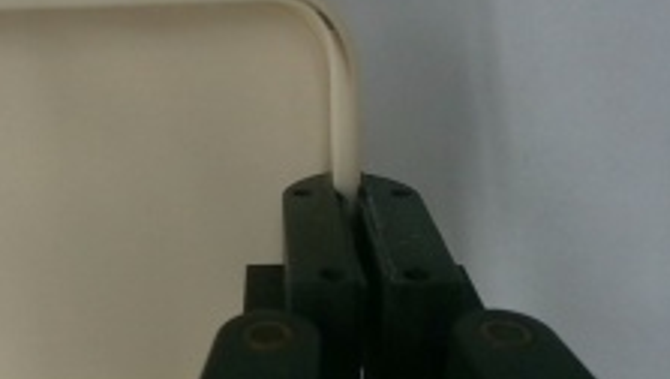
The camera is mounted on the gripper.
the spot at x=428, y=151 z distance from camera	6 in
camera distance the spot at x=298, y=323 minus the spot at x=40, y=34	-2 in
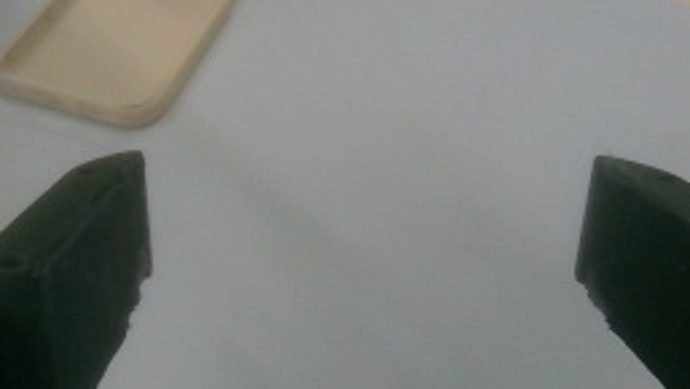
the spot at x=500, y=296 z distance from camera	9 in
